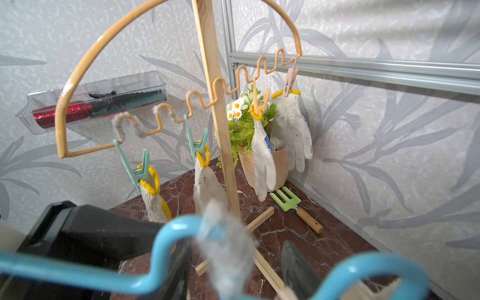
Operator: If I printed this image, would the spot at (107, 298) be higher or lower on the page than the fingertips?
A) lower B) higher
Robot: A
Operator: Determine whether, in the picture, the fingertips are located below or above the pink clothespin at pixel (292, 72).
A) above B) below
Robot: B
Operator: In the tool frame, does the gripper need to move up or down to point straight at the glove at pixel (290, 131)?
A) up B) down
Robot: B
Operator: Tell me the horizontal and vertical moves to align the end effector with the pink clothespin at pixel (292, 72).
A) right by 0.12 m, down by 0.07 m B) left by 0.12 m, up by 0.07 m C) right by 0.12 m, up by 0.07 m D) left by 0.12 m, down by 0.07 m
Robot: C
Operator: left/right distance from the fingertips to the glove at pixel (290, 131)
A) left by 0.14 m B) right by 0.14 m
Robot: B
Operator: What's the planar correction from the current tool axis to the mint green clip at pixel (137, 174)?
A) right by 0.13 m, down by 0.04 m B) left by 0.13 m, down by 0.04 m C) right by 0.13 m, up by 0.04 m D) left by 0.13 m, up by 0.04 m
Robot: B
